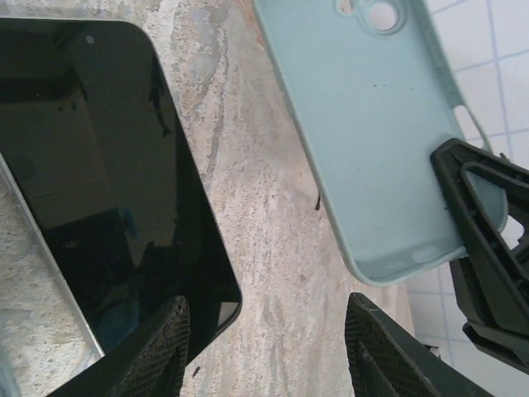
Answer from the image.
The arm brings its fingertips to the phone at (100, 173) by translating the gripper 6.3 centimetres left, 2.6 centimetres up and 4.2 centimetres forward.
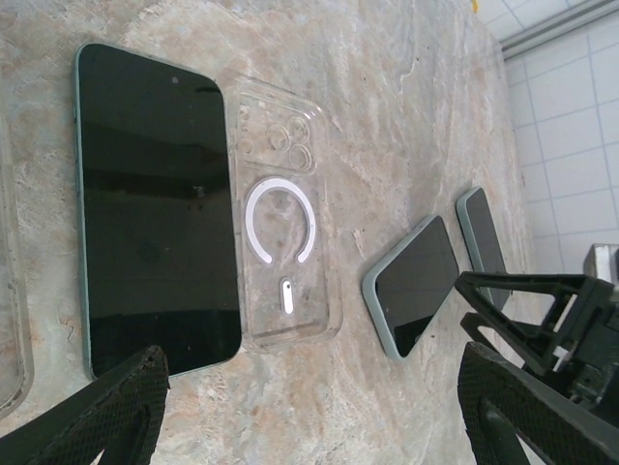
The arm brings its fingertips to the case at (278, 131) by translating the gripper 2.2 centimetres left, 2.0 centimetres up and 17.7 centimetres forward.
